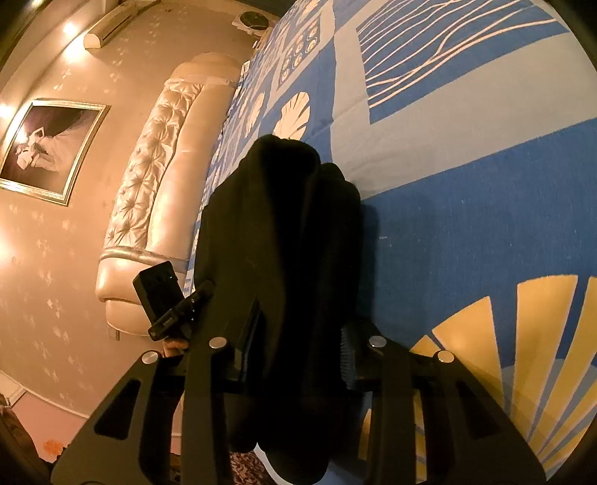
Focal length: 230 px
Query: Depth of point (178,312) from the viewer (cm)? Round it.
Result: 26 centimeters.
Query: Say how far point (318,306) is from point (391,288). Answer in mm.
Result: 35 millimeters.
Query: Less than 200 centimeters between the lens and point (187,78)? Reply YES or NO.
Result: YES.
